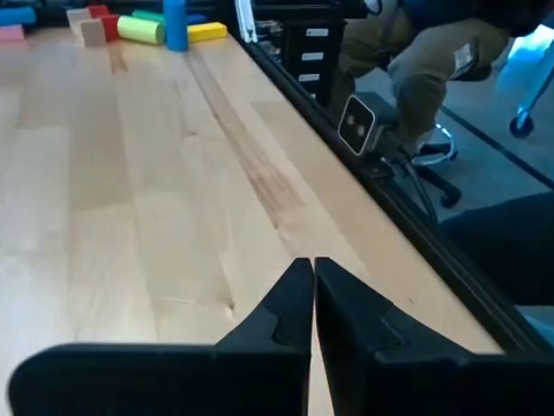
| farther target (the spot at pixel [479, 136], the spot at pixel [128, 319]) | the spot at pixel [479, 136] |
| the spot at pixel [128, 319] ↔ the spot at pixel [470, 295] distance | 0.208 m |
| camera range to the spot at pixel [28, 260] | 0.229 m |
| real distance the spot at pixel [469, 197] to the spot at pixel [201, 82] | 1.501 m |
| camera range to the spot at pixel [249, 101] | 0.419 m |
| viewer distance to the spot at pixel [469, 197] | 1.626 m |
